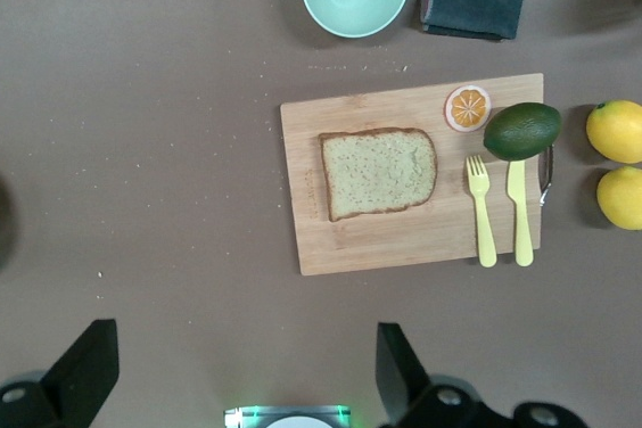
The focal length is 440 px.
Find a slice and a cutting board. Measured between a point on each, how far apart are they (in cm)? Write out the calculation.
Slice: at (377, 170), depth ≈ 55.4 cm
Cutting board: at (435, 230), depth ≈ 59.2 cm
Gap across the image ≈ 11.9 cm
Depth gap = 59.2 − 55.4 = 3.8 cm
Straight-line distance = √(gap across the image² + depth gap²) = √(11.9² + 3.8²) = 12.5 cm
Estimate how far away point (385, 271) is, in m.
0.623
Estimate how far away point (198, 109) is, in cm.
57.2
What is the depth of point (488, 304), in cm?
63.2
